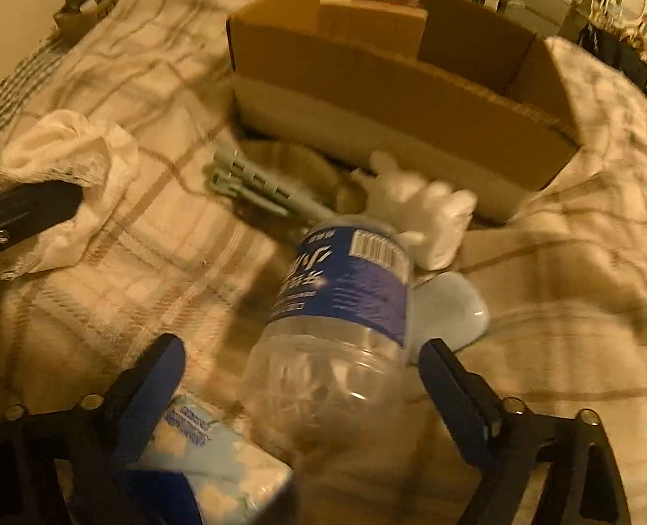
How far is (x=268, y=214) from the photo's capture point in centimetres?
16.7

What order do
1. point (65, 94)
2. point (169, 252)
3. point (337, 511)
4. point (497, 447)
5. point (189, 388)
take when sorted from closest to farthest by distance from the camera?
point (497, 447) → point (337, 511) → point (189, 388) → point (169, 252) → point (65, 94)

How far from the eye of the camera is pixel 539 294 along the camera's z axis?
0.133 metres

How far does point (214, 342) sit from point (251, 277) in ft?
0.136

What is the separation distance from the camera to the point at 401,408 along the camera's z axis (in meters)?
0.112

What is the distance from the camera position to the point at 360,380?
97 mm

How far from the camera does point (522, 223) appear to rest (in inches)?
7.09

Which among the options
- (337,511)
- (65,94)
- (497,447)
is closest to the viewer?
(497,447)

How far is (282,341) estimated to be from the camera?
10.4 cm

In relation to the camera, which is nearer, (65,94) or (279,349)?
(279,349)

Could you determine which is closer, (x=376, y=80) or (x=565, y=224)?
(x=376, y=80)

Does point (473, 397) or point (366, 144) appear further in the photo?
point (366, 144)

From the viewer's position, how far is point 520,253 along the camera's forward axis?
0.492 feet

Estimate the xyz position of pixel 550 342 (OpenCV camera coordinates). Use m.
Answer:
(0.101, 0.036, 0.107)

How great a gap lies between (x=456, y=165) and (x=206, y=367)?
17.0cm

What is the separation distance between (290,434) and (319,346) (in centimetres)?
4.3

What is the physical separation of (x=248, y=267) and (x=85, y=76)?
0.704 feet

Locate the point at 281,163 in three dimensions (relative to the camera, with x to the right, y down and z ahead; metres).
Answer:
(-0.028, -0.066, 0.200)

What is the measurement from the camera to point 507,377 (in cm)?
10.5

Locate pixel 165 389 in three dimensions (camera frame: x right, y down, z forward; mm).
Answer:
(-50, 41, 84)

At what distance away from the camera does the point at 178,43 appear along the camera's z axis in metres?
0.227

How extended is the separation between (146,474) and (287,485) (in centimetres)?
4.8

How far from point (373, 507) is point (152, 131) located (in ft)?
0.692
